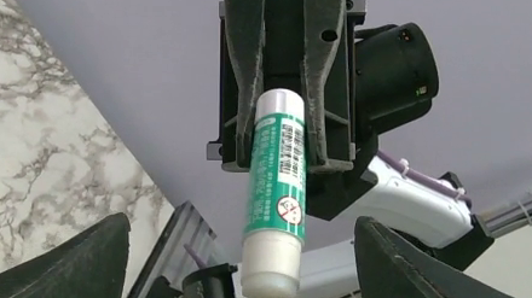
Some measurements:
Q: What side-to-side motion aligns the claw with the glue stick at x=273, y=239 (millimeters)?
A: Best guess: 10 mm right.
